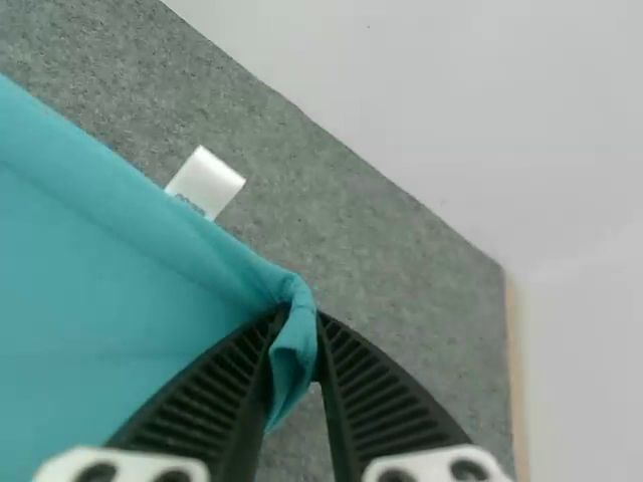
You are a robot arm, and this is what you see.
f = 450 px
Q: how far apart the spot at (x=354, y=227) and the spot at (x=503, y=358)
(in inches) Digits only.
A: 10.3
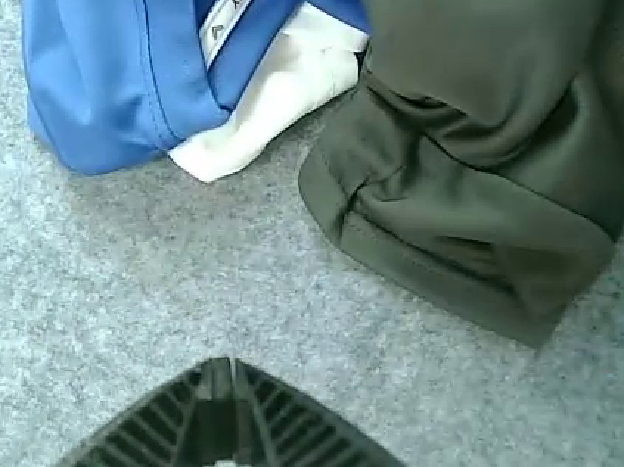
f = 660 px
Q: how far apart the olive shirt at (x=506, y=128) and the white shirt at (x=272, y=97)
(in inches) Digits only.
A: 3.2
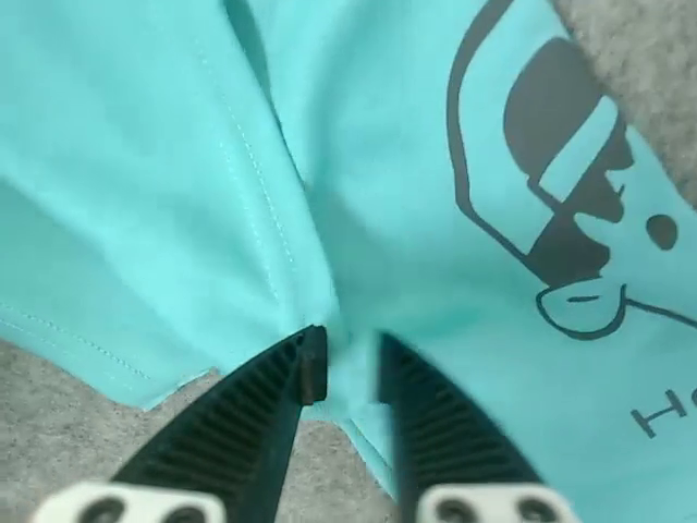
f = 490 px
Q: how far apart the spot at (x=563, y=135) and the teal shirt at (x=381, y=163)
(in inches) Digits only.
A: 2.0
